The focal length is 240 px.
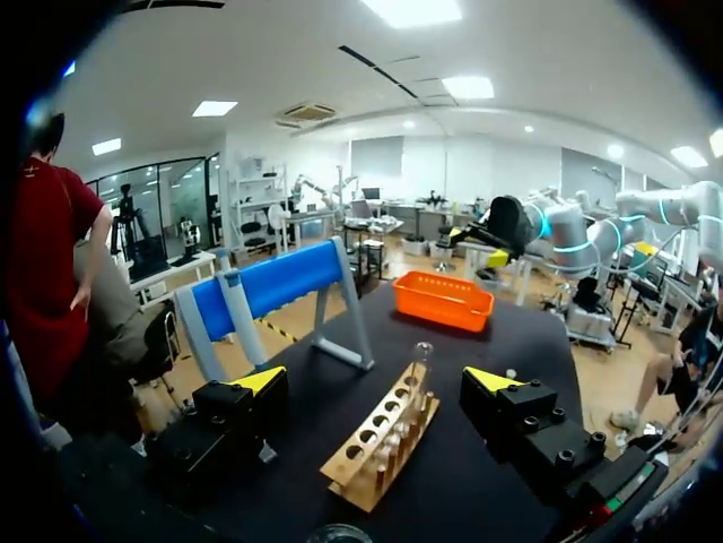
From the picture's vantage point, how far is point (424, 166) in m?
4.98

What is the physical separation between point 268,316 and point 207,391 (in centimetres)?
229.5

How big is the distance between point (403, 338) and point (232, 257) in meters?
3.92

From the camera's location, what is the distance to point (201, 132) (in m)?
2.96

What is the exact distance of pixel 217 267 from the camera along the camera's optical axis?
3.39 metres

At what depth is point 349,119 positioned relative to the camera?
3.73 metres

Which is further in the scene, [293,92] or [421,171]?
[421,171]

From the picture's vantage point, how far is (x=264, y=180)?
421.6cm

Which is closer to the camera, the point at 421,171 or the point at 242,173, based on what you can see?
the point at 242,173

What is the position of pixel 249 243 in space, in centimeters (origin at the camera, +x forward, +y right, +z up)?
(285.4, -164.9, 52.4)

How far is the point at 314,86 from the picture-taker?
2.30 m

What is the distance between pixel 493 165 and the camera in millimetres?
4142

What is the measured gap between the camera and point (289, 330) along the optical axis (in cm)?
192.6

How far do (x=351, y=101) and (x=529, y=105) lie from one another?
105.86 inches

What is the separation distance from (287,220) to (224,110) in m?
2.12

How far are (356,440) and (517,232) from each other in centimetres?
45.3

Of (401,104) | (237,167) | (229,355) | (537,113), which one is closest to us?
(229,355)

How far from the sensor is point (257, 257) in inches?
154.91

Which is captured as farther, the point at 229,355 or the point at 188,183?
the point at 188,183

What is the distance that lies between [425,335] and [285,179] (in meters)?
4.89

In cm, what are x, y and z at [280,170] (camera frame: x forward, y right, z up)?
(448.8, -199.7, 243.3)

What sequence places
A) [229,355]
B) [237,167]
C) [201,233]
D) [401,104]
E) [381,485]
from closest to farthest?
[381,485] < [229,355] < [401,104] < [237,167] < [201,233]

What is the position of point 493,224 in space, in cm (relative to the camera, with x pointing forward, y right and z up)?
(44.2, 24.6, 12.1)
